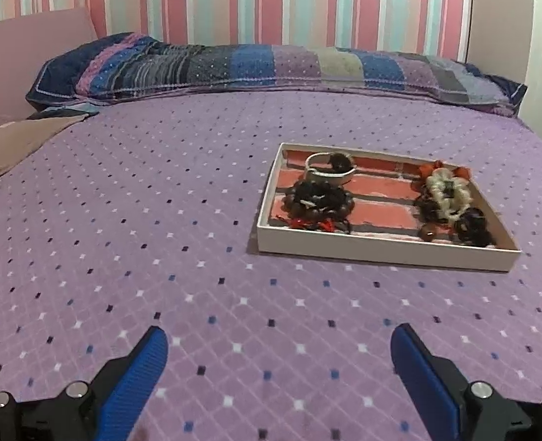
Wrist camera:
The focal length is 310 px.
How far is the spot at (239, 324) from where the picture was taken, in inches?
10.3 in.
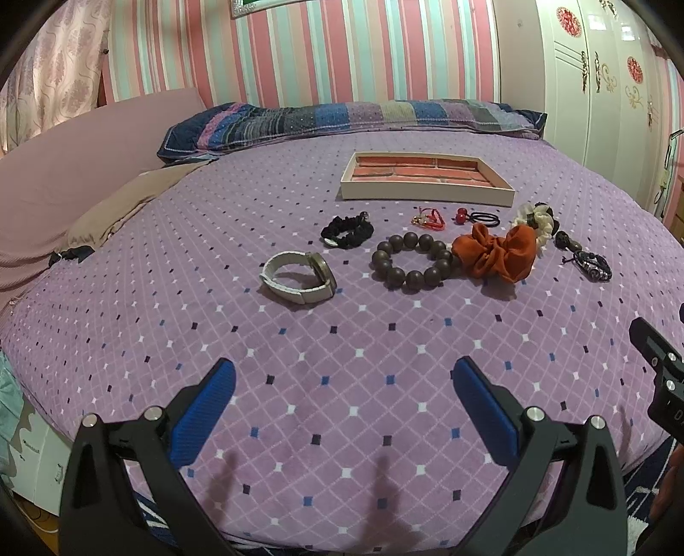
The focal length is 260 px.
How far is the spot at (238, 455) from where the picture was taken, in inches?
6.4 in.
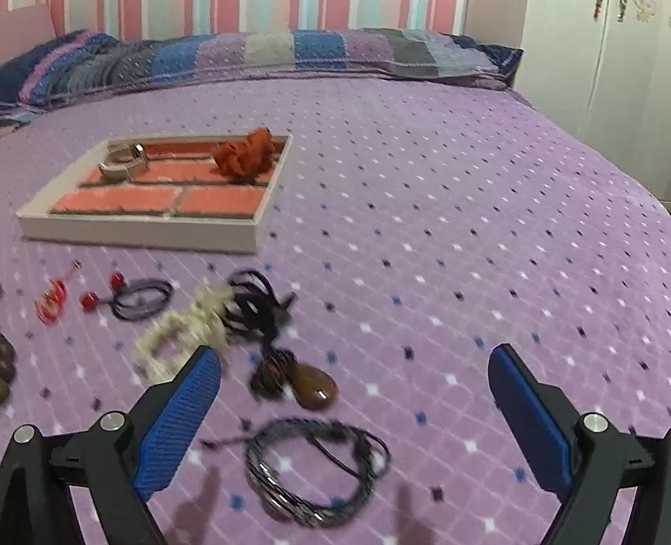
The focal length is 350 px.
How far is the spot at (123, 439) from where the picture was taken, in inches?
2.6 in.
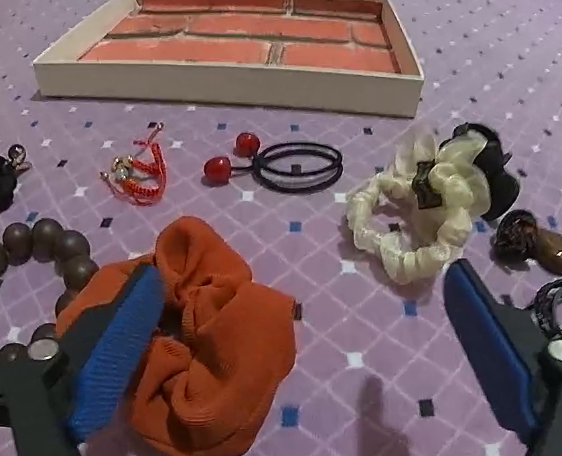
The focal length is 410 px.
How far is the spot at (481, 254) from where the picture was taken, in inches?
8.2 in.
